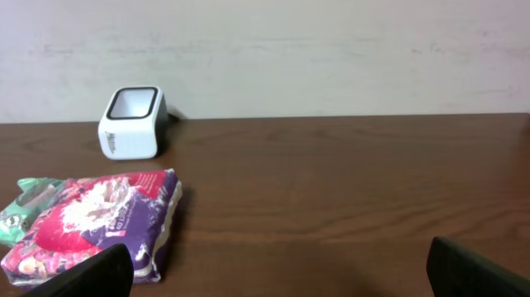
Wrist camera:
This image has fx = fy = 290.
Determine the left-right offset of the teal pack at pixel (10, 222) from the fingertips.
left: 26.1 centimeters
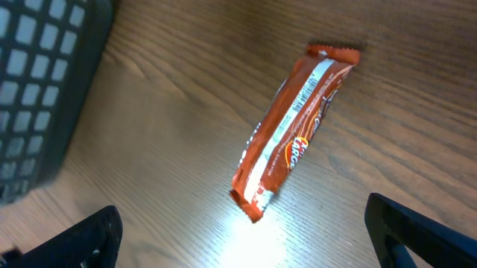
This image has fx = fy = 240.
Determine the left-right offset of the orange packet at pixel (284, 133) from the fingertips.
right: 4.2 centimeters
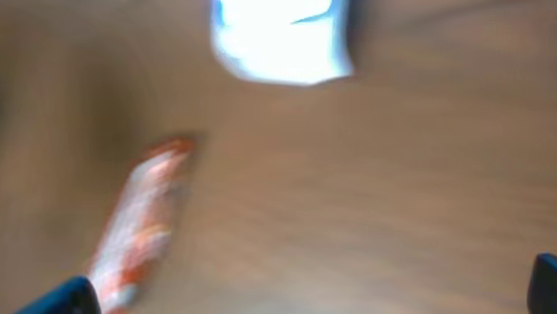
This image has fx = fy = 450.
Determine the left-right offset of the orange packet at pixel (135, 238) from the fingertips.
left: 15.3 centimeters
